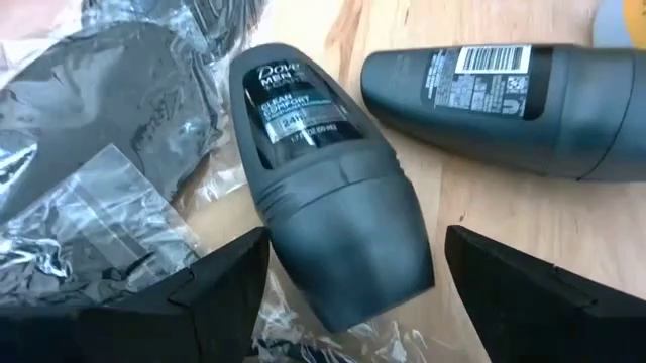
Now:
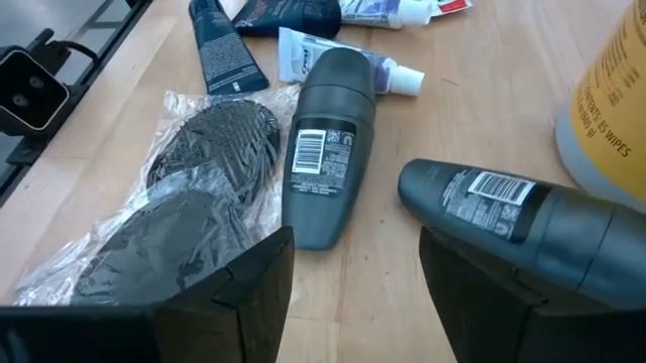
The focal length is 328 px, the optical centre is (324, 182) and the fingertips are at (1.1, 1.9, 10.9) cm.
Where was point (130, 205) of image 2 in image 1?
[57, 29]
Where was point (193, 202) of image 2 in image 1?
[145, 36]
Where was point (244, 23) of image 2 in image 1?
out of view
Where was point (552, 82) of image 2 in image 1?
out of view
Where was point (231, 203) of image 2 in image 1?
[197, 46]
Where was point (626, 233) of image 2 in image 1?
out of view
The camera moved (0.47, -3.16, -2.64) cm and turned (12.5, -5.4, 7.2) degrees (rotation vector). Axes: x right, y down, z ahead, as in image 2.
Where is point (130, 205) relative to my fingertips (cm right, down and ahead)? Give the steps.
In image 1: (57, 29)
Lens distortion: small
Corrected for the turn = (57, 29) rotated by (-12.5, 5.4, -7.2) degrees = (108, 144)
Parallax in y = 144 - 205 = -61 px
Pixels from centre = 144 - 182 = -38 px
Depth = (focal length * move down - pixels from centre * move ahead) / parallax = (328 * (-3.16) - (-38) * (-2.64)) / (-61) = (-1036.48 - 100.32) / (-61) = -1136.8 / (-61) = 18.6 cm
Right of the camera = (x - centre x) * depth / focal length = (130 - 324) * 18.6 / 328 = -11.0 cm
Down from the camera = (y - centre y) * depth / focal length = (205 - 182) * 18.6 / 328 = 1.3 cm
From the fingertips = (right, down, depth) - fingertips = (-11.0, 1.3, 18.6) - (1.1, 1.9, 10.9) = (-12.1, -0.6, 7.7) cm
Between the fingers? no
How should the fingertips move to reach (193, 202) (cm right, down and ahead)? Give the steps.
In image 1: (145, 36)
Lens distortion: small
Corrected for the turn = (145, 36) rotated by (-12.5, 5.4, -7.2) degrees = (182, 138)
Parallax in y = 138 - 202 = -64 px
Pixels from centre = 138 - 182 = -44 px
Depth = (focal length * move down - pixels from centre * move ahead) / parallax = (328 * (-3.16) - (-44) * (-2.64)) / (-64) = (-1036.48 - 116.16) / (-64) = -1152.64 / (-64) = 18.0 cm
Right of the camera = (x - centre x) * depth / focal length = (193 - 324) * 18.0 / 328 = -7.2 cm
Down from the camera = (y - centre y) * depth / focal length = (202 - 182) * 18.0 / 328 = 1.1 cm
From the fingertips = (right, down, depth) - fingertips = (-7.2, 1.1, 18.0) - (1.1, 1.9, 10.9) = (-8.3, -0.8, 7.1) cm
Between the fingers? no
